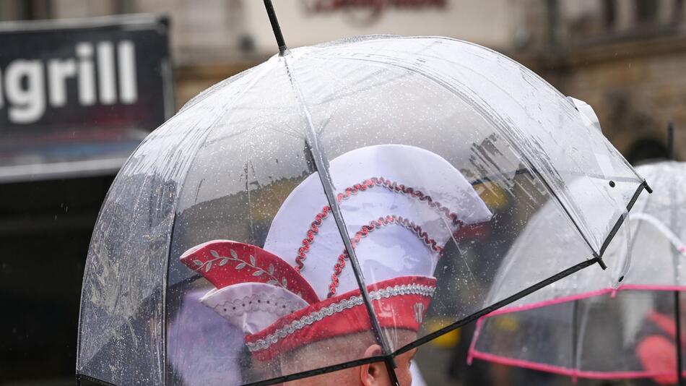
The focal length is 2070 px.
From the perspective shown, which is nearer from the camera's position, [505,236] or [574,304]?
[505,236]

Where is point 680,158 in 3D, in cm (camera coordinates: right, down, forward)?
(376, -38, 2303)

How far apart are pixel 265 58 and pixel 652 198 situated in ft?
52.9

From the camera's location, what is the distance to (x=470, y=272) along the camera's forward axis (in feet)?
12.6

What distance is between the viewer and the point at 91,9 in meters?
22.8

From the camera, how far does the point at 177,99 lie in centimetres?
2241

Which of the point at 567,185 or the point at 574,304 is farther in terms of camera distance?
the point at 574,304

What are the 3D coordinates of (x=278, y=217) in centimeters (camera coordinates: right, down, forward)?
(-12, 5, 396)

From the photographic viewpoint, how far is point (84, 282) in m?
4.73

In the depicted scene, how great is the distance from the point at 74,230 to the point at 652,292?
1288 cm

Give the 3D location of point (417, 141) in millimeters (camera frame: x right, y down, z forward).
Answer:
(142, -99, 3967)

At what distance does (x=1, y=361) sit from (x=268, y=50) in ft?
16.7

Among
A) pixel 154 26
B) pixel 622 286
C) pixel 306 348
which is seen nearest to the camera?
pixel 306 348

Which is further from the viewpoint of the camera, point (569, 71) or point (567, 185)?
point (569, 71)

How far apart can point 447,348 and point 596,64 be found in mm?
6726

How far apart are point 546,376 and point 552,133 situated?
8.26m

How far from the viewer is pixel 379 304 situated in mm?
3717

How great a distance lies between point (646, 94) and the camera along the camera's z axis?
2378 centimetres

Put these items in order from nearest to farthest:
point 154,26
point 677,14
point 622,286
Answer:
point 622,286
point 154,26
point 677,14

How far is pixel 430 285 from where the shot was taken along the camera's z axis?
12.6ft

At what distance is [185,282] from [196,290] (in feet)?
0.12

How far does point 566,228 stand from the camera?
4.04 metres

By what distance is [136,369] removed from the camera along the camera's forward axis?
4.16 m
